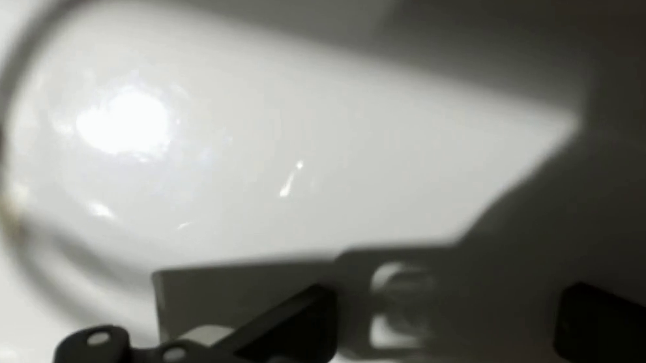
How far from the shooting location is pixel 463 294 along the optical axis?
155 millimetres

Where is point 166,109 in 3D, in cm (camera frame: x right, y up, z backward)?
(-5.0, 2.3, -15.7)

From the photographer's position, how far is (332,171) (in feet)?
0.496

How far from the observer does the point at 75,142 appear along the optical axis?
0.548ft

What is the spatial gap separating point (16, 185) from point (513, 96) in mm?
173

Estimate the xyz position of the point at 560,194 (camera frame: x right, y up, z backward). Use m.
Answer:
(0.070, -0.004, -0.139)

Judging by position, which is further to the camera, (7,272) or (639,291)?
(7,272)

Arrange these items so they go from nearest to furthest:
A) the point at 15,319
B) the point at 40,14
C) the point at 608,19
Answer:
the point at 608,19 → the point at 40,14 → the point at 15,319

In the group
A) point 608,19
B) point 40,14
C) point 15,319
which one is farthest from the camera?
point 15,319

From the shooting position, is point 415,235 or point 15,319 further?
point 15,319

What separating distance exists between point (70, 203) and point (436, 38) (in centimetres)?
13.8

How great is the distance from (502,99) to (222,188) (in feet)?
0.301

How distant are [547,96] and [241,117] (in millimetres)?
91

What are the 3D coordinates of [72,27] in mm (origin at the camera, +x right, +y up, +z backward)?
(-78, 48, -155)

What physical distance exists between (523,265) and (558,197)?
0.079 feet

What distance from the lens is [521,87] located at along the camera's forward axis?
0.133m

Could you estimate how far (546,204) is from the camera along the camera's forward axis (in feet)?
0.462

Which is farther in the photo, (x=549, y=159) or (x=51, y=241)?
(x=51, y=241)

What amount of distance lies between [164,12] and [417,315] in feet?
0.412

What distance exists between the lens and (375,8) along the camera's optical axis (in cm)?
13.5

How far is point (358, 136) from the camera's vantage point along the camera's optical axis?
0.146 meters

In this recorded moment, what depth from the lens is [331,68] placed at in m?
0.142

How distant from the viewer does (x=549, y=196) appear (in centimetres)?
14.0
